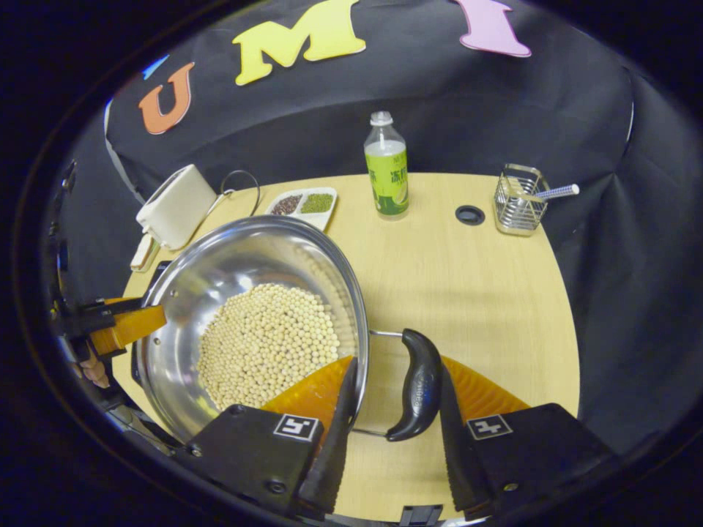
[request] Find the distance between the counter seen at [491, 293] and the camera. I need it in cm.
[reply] 28.7 cm.
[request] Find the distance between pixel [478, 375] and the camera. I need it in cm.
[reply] 9.9 cm.
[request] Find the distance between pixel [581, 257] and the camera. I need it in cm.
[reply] 53.8 cm.
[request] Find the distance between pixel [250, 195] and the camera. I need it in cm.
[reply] 59.0 cm.
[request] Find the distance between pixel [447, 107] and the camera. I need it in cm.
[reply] 40.8 cm.
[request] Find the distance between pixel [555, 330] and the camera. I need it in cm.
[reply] 22.1 cm.
